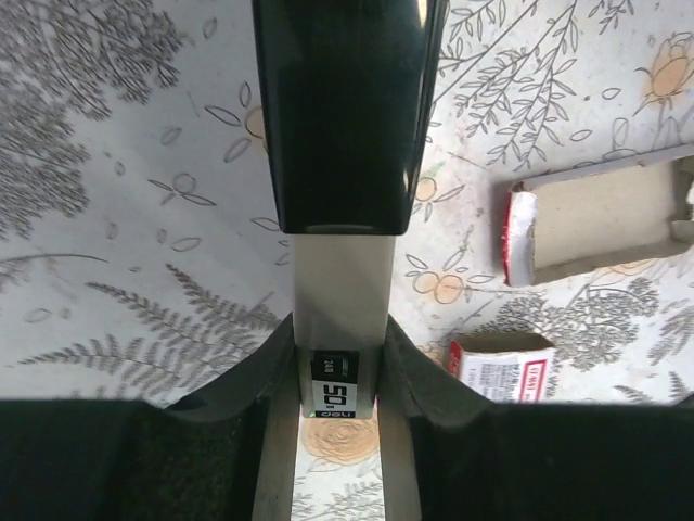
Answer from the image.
Input: Estimate the distance between the camera and the spot at [641, 399]. Reply in plain English.
Output: It's about 20.6 centimeters away.
Input: The spot at [214, 392] is how far from the camera? Reply in plain English.
Output: Estimated at 7.8 centimeters.
Input: Distance of the spot at [446, 114] from the lens? Reply in plain English.
Output: I'd estimate 13.6 centimeters.
Input: How far back from the lens is the spot at [629, 84]? Reply in plain English.
Output: Its depth is about 14.0 centimeters.
Input: distance from camera to the spot at [356, 216]? Reply in plain English.
Output: 8.0 centimeters from the camera.
Input: How long would a straight line from the spot at [540, 296] to the spot at [629, 372] be? Reply in plain English.
Output: The distance is about 7.0 centimeters.
